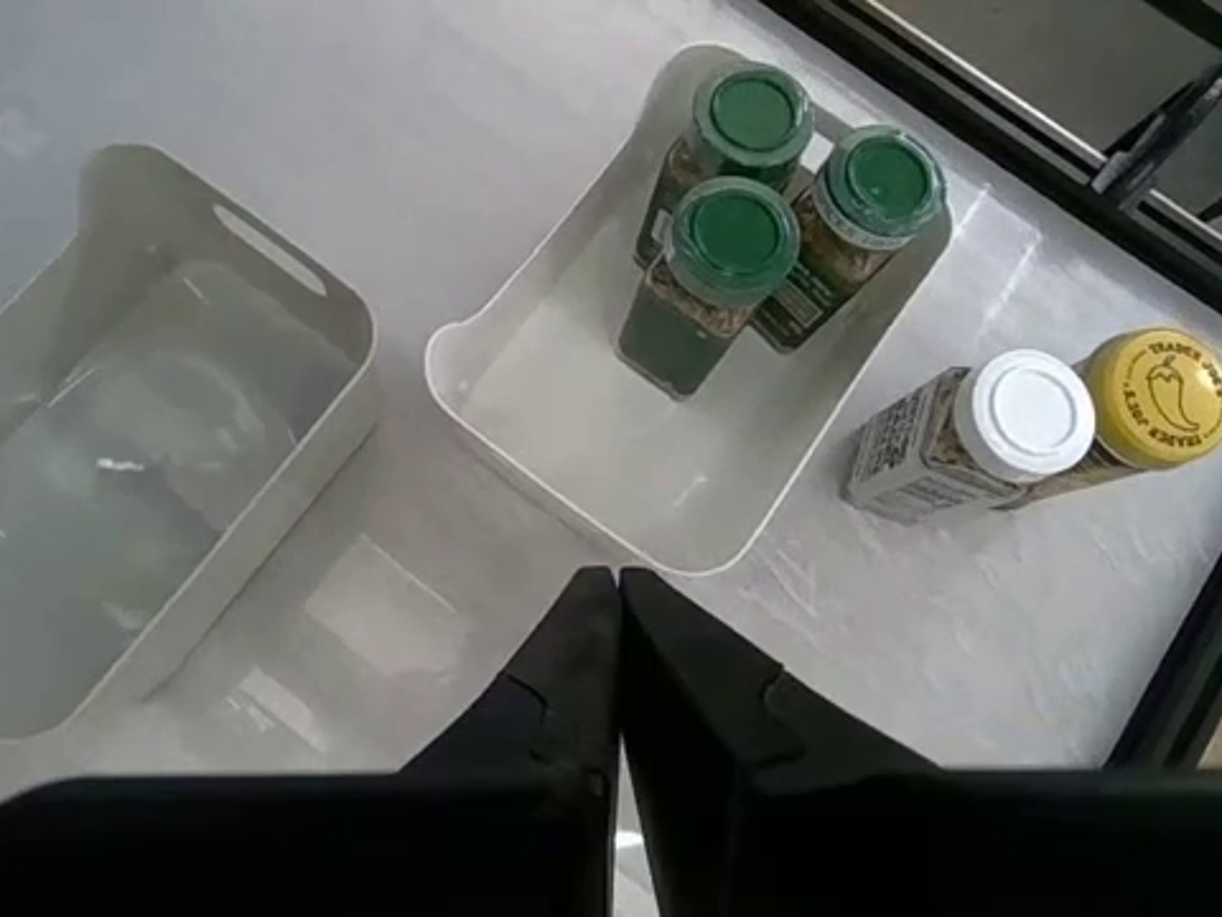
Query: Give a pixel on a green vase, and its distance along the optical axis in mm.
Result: Not in this picture
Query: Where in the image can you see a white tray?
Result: <558, 421>
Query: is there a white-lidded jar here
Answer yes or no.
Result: Yes
